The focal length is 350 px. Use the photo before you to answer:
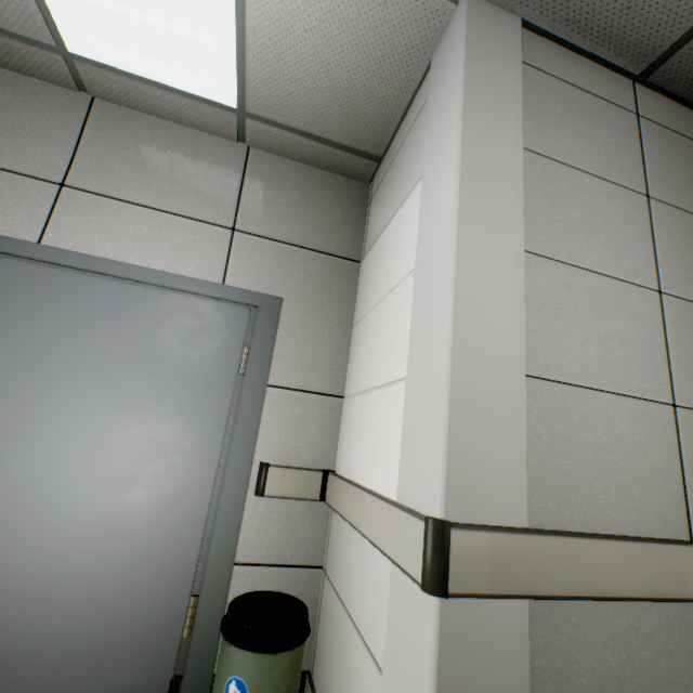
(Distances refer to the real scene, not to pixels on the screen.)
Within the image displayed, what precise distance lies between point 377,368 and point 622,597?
3.88 ft

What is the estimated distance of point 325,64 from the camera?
1.90m

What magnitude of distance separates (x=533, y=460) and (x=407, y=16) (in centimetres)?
203

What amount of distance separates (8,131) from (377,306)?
97.0 inches

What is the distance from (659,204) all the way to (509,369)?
1297mm

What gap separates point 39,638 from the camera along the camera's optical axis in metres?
1.62

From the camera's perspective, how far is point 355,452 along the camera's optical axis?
185cm

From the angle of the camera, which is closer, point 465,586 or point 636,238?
point 465,586

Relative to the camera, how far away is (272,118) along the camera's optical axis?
2270 millimetres

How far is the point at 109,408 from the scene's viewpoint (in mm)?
1900

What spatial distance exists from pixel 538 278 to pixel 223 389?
5.69 feet

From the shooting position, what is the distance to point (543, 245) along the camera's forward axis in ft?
4.46

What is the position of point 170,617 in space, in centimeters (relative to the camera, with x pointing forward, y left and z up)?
(177, 90, -139)

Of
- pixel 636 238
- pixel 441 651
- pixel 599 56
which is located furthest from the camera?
pixel 599 56

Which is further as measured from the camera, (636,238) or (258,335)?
(258,335)

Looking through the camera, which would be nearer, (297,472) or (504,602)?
(504,602)

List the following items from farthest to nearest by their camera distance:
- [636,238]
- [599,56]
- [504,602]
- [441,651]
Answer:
[599,56]
[636,238]
[504,602]
[441,651]

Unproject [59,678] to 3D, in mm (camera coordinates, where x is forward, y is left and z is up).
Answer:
(1606, 1333, -1539)

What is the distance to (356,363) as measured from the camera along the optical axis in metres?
2.16

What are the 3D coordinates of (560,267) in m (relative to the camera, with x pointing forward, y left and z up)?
(1.36, -0.84, 0.31)

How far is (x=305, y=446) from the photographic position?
216 centimetres

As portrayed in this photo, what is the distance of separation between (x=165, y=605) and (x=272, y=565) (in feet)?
1.80

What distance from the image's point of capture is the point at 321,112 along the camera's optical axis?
85.8 inches
